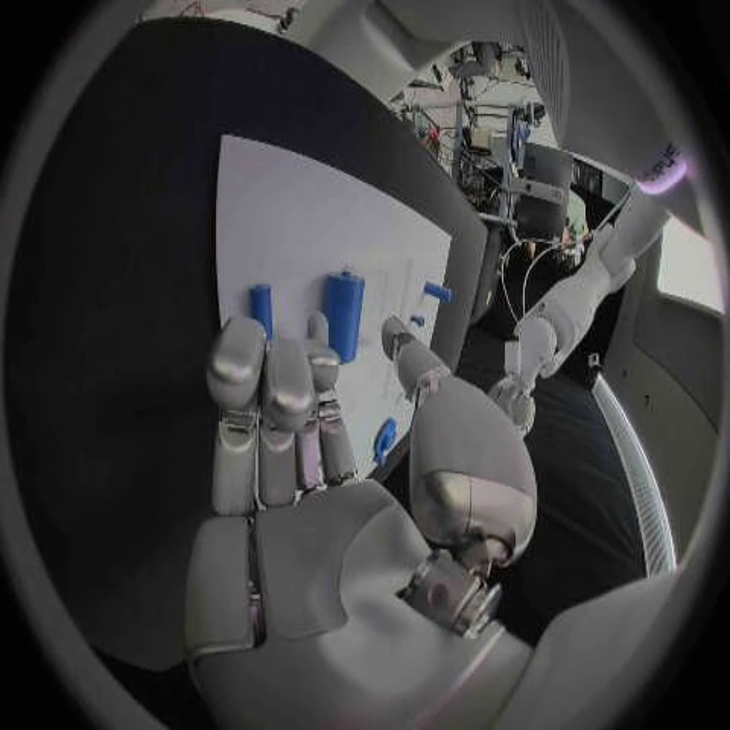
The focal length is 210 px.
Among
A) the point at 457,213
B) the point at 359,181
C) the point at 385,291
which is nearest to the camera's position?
the point at 359,181

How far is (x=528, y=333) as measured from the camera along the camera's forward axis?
0.357m

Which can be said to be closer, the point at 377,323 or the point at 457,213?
the point at 377,323

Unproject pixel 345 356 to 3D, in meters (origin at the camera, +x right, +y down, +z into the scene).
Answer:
(-0.011, -0.005, 0.168)

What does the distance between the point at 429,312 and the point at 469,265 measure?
0.236 meters

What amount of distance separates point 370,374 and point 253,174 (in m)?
0.202

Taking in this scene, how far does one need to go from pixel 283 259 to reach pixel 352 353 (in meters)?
0.080

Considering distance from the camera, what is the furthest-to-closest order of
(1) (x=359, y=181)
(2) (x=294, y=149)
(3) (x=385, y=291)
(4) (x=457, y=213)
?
1. (4) (x=457, y=213)
2. (3) (x=385, y=291)
3. (1) (x=359, y=181)
4. (2) (x=294, y=149)

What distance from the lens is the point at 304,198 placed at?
0.419 feet

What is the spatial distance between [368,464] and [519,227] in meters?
1.302

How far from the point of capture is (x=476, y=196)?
3.493 feet

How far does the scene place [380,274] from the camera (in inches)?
8.21

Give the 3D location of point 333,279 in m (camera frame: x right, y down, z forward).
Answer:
(-0.020, -0.053, 0.154)

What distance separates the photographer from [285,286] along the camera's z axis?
141mm

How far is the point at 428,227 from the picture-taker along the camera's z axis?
0.822ft

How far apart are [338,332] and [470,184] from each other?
1.500m

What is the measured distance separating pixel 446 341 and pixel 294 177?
433 millimetres

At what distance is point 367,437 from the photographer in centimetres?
29.6

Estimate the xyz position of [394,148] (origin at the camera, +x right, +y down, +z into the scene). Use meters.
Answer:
(0.037, -0.181, 0.167)

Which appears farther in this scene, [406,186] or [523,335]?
[523,335]

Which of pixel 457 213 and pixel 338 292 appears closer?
pixel 338 292

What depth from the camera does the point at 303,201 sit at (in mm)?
127

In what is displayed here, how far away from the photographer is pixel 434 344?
39.4 centimetres
